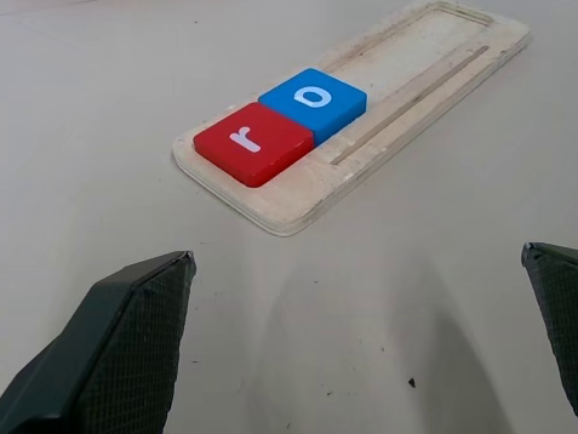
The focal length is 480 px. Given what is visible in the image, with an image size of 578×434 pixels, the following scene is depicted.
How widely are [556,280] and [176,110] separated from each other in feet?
0.522

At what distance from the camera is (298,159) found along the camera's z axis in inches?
6.70

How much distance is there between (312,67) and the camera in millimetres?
216

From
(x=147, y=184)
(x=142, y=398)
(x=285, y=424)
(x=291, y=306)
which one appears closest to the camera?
(x=142, y=398)

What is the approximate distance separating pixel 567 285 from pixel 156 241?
0.113m

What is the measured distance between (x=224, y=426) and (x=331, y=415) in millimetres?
24

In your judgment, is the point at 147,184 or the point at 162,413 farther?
the point at 147,184

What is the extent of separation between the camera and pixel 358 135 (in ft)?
0.588

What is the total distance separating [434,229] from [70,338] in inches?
4.31

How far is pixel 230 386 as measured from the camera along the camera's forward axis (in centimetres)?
11.5

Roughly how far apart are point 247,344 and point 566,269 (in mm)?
76

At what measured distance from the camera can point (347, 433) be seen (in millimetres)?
105

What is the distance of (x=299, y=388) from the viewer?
0.372 feet

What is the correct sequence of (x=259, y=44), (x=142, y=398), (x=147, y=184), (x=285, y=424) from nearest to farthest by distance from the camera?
(x=142, y=398), (x=285, y=424), (x=147, y=184), (x=259, y=44)

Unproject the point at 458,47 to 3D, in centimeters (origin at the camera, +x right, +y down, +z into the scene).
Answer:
(8.0, -8.0, 22.4)

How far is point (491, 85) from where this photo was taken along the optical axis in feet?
0.663

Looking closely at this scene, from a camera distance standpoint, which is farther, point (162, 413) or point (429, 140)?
point (429, 140)

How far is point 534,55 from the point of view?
218 millimetres

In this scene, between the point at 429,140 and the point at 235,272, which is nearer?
the point at 235,272

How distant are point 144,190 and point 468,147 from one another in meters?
0.116

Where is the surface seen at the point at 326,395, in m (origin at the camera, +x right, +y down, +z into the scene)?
(0.009, 0.043, 0.112)

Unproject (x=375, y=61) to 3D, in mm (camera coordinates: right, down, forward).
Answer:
(40, -71, 221)

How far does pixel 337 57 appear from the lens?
8.70 inches
